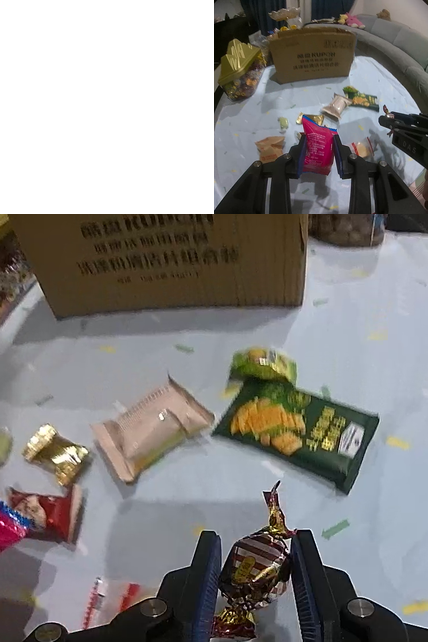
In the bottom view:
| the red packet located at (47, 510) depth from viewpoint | 17.9 centimeters |
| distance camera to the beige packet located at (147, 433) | 19.2 centimeters |
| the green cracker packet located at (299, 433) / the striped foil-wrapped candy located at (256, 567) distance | 10.0 centimeters |
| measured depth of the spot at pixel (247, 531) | 17.5 centimeters |
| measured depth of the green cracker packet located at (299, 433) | 19.0 centimeters |
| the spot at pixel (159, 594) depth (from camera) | 8.8 centimeters |
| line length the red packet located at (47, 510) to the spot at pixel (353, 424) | 17.8 centimeters |
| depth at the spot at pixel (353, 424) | 18.6 centimeters |
